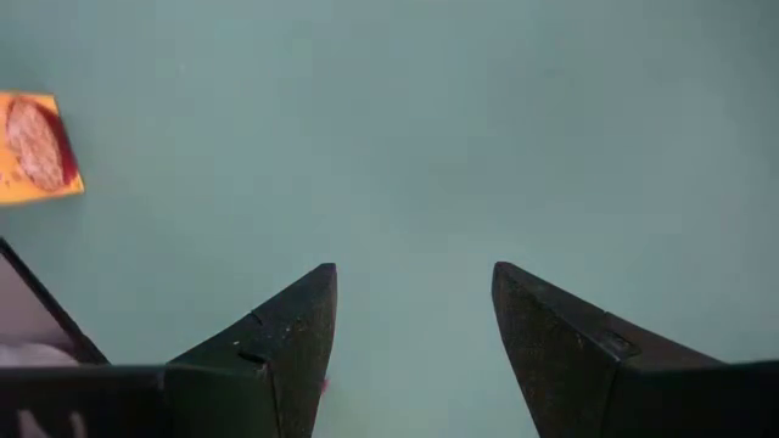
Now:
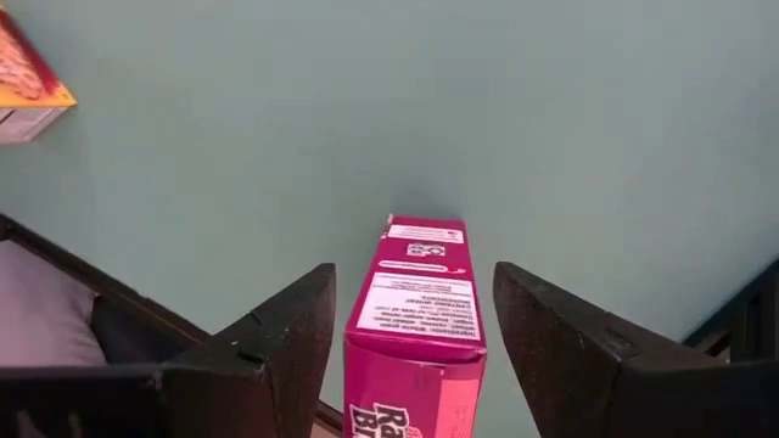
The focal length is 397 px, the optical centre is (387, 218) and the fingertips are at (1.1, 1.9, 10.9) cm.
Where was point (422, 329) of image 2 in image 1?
out of view
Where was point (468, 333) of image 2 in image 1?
out of view
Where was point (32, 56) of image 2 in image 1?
[65, 152]
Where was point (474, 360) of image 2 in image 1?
out of view
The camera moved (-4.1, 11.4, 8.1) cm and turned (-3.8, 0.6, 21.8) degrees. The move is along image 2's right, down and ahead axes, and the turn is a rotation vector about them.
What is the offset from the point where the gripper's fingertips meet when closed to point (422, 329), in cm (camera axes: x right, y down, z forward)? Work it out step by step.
In image 1: out of view, so can't triangulate
Depth by eye ≈ 12.0 cm
Right of the camera = (x - centre x) × depth / focal length = (422 - 387) × 12.0 / 397 = 1.1 cm
Down from the camera = (y - centre y) × depth / focal length = (329 - 218) × 12.0 / 397 = 3.4 cm
From the fingertips = (right, down, depth) - fingertips = (1.1, 3.4, 12.0) - (1.1, 1.9, 10.9) = (0.0, 1.5, 1.1) cm
If I closed now, would that point be between the fingertips? maybe
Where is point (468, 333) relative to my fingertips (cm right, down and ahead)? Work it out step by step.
In image 1: out of view, so can't triangulate
Depth by eye ≈ 11.9 cm
Right of the camera = (x - centre x) × depth / focal length = (468 - 387) × 11.9 / 397 = 2.4 cm
Down from the camera = (y - centre y) × depth / focal length = (333 - 218) × 11.9 / 397 = 3.4 cm
From the fingertips = (right, down, depth) - fingertips = (2.4, 3.4, 11.9) - (1.1, 1.9, 10.9) = (1.3, 1.5, 1.0) cm
If I closed now, would that point be between the fingertips? no
